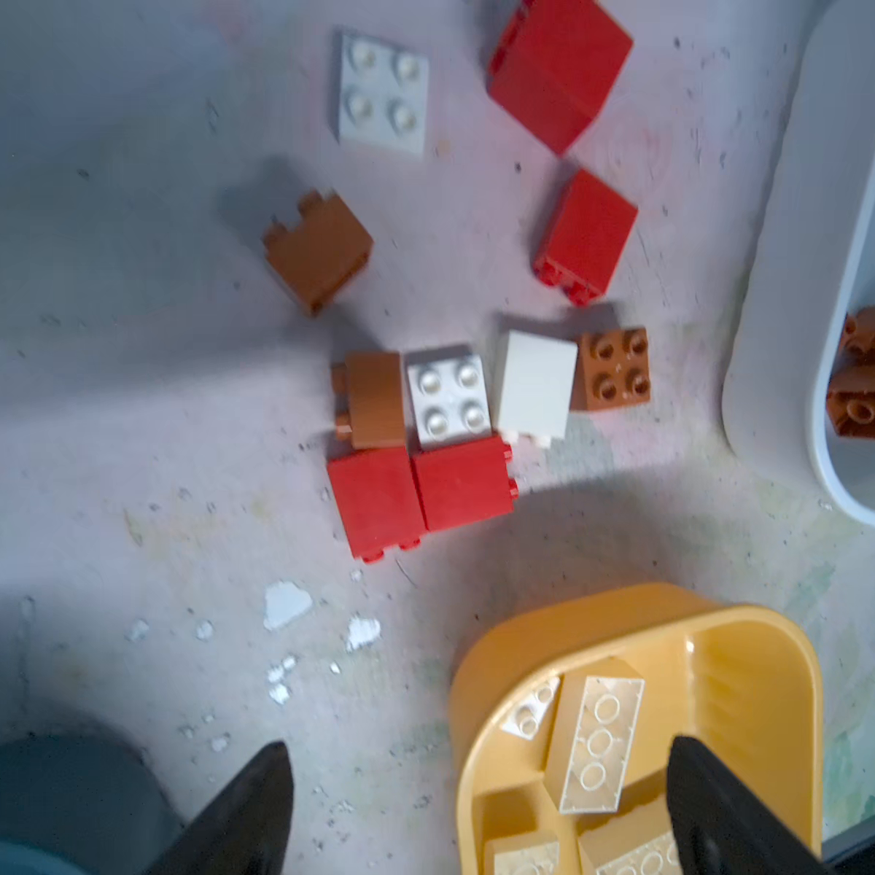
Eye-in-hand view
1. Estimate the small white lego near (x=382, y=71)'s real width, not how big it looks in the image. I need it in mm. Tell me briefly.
roughly 32 millimetres
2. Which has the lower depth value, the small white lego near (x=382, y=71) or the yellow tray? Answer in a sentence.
The small white lego is closest.
